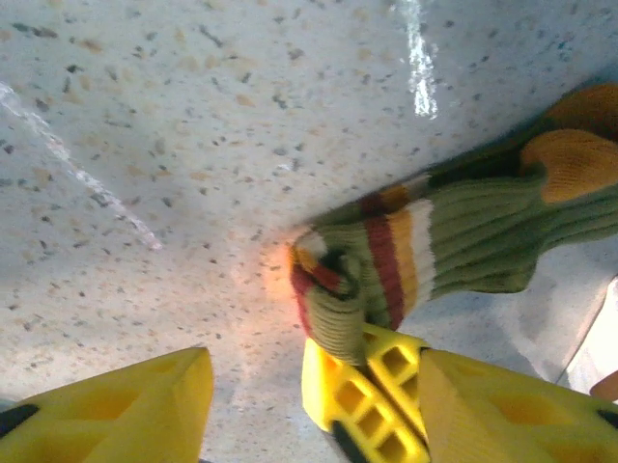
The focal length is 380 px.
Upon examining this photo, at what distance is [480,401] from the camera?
6.5 cm

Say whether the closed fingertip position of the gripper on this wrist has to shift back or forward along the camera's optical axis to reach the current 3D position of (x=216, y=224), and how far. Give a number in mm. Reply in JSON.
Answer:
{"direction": "forward", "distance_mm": 31}

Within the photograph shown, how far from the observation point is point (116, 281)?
0.411ft

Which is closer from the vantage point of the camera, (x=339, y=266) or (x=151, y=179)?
(x=151, y=179)

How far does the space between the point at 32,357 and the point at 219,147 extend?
10.7cm

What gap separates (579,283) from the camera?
0.286 meters

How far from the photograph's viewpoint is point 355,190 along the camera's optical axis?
13.6cm

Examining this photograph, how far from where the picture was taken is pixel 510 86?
0.128 meters

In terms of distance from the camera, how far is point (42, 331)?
0.129 meters

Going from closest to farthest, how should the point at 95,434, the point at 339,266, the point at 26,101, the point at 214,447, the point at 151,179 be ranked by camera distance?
the point at 95,434
the point at 26,101
the point at 151,179
the point at 339,266
the point at 214,447

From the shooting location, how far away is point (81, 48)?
0.079 meters

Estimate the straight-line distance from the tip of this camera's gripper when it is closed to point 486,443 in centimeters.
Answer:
4.4

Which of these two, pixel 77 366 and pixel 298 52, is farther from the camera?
pixel 77 366

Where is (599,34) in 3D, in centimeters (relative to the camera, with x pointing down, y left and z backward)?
(-6.7, -9.9, -12.7)

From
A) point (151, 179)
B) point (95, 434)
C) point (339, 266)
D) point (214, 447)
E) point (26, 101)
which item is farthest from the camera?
point (214, 447)

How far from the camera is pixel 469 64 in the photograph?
11.6 cm

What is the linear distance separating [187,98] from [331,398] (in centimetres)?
11.9

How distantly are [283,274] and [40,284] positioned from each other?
0.082 m

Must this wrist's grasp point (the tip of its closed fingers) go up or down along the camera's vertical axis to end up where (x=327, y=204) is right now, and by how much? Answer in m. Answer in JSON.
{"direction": "up", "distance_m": 0.044}

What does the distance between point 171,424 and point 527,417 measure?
0.218 ft

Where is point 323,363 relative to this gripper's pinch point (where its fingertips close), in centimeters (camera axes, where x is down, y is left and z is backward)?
(2.0, -0.5, -6.0)

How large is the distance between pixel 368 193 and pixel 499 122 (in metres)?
0.055

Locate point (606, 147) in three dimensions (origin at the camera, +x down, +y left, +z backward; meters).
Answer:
(-0.030, -0.107, -0.133)

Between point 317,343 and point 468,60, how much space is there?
0.112m

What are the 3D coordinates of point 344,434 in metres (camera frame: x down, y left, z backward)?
(0.077, -0.013, -0.141)

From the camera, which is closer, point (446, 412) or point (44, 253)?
point (446, 412)

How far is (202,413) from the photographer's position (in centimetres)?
8.6
